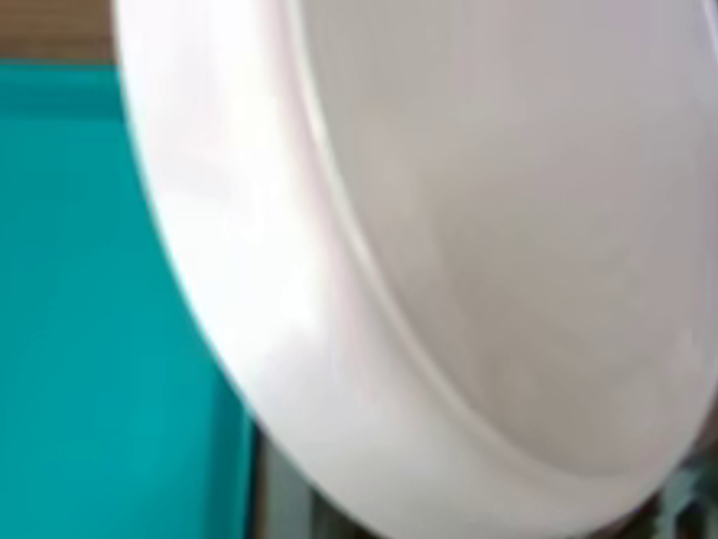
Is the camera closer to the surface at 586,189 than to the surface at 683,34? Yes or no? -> yes
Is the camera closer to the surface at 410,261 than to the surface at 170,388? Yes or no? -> yes
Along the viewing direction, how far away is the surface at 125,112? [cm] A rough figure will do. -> 33 cm
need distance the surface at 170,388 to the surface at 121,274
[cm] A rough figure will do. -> 4 cm
